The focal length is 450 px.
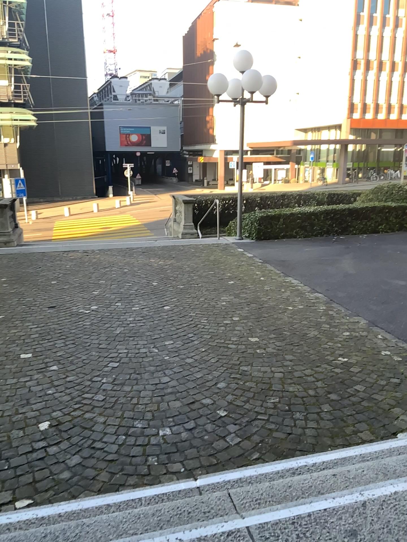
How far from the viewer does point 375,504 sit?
79.3 inches

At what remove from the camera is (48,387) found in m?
3.85

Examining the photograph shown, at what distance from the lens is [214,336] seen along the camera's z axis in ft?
16.4

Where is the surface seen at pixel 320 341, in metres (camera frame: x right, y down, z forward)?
(1.27, 0.82, 4.88)

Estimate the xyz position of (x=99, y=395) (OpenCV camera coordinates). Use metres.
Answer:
(-0.85, 1.09, 3.74)

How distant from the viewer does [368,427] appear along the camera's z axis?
3303mm

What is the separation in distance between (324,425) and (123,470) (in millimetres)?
1500

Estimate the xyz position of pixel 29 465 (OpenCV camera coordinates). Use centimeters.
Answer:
(-109, 127, 286)

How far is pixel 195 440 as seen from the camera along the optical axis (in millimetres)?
3188

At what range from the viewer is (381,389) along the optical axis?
383cm

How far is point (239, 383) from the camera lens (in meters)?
3.99

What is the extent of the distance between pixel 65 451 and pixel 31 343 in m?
1.99

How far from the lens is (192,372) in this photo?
164 inches

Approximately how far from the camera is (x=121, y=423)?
337 centimetres

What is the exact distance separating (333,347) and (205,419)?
187 centimetres
